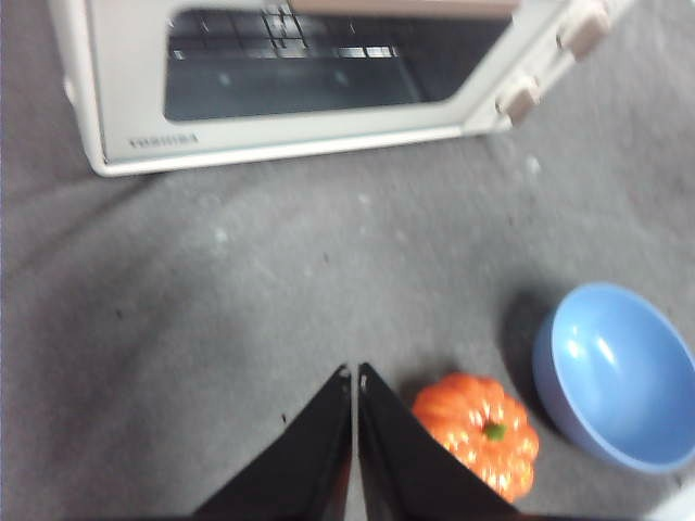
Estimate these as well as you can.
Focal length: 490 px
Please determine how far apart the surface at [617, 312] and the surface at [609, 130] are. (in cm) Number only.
28.4
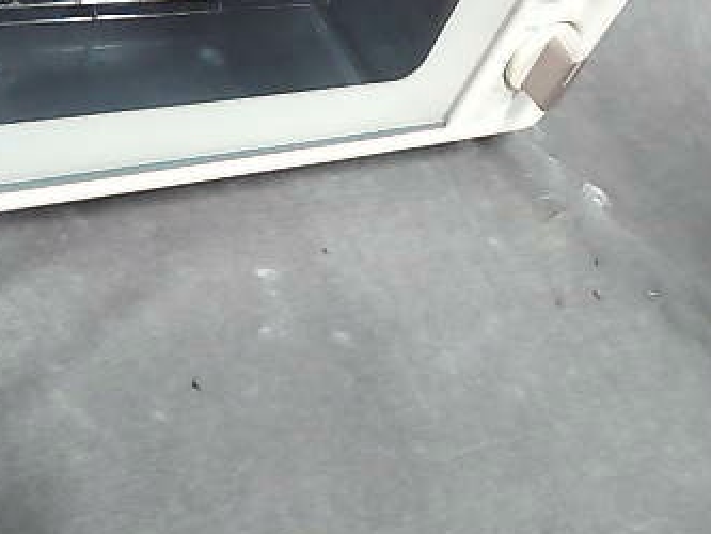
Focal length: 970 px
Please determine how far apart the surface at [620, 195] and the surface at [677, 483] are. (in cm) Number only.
17.9
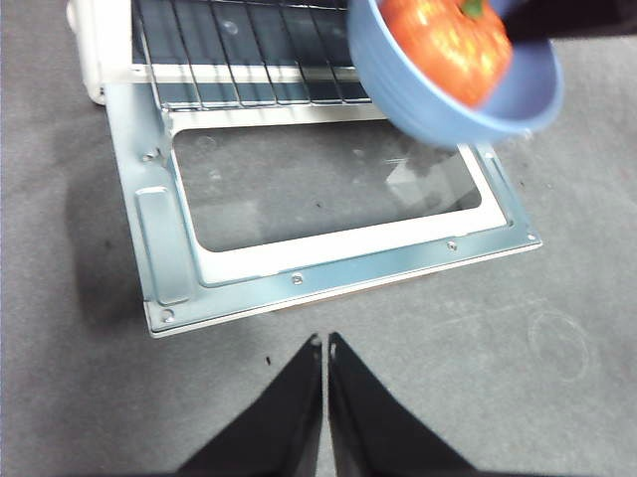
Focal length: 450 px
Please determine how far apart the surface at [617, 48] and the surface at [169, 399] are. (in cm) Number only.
72.7
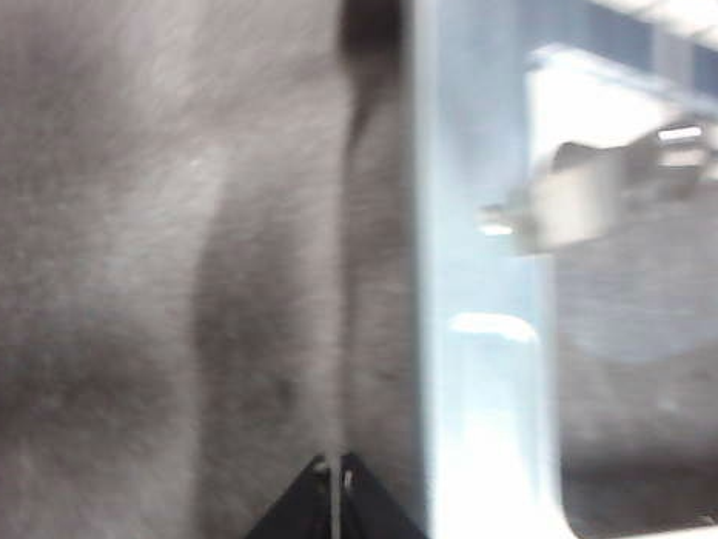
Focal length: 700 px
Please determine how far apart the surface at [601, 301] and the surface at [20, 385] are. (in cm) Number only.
16.0
